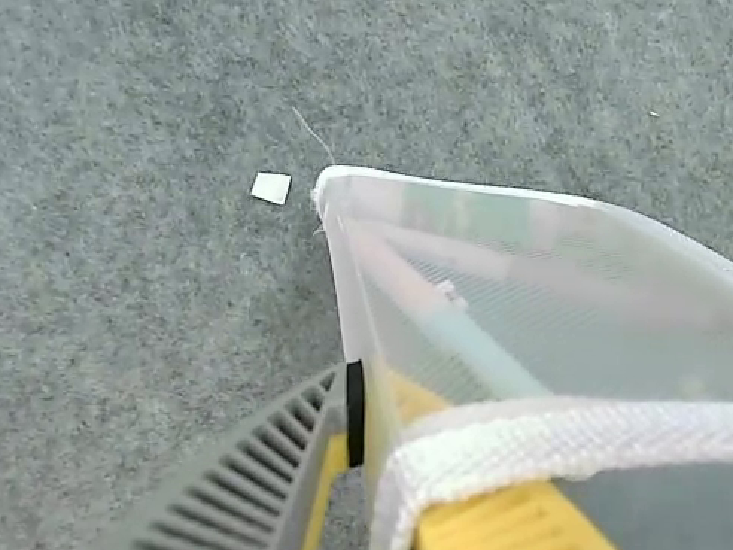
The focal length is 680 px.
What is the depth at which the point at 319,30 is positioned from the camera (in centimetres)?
29.3

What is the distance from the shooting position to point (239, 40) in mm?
288

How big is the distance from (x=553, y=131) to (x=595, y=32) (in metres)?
0.052

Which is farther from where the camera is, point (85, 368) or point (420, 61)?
point (420, 61)

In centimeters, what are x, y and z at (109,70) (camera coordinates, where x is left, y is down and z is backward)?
(10.4, -8.2, -27.9)

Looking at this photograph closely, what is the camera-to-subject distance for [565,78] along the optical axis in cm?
30.8

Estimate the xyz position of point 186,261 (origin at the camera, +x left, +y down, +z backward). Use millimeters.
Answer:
(73, -5, -281)

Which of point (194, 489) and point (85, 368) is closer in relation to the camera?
point (194, 489)

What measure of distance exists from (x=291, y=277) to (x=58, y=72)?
12.3cm

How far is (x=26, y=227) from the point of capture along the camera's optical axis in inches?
10.71

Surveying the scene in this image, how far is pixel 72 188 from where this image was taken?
27.5cm

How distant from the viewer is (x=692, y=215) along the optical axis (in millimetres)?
314

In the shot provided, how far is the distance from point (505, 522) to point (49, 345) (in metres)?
0.232

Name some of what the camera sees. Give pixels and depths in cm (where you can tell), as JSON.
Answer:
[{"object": "small white scrap", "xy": [271, 190], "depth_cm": 28.6}, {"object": "pouch", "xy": [572, 313]}]

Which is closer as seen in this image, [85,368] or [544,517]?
[544,517]

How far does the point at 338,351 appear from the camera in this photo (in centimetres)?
28.8

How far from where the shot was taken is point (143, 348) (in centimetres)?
27.6

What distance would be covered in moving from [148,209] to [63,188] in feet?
0.108
